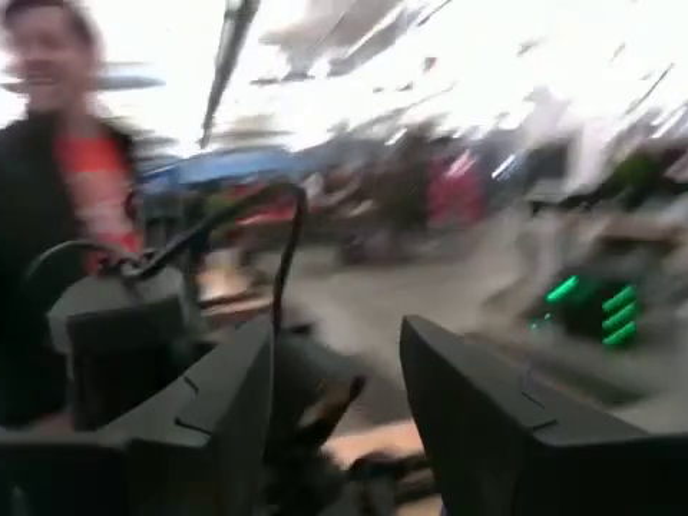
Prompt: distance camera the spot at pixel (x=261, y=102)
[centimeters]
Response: 421.5

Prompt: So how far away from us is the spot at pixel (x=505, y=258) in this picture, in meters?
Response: 4.644

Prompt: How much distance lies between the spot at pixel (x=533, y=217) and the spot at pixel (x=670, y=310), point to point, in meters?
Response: 1.223

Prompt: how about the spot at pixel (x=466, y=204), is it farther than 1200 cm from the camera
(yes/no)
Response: no

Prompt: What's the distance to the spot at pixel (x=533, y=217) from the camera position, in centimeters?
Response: 404.6

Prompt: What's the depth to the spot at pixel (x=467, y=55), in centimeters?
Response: 417.2

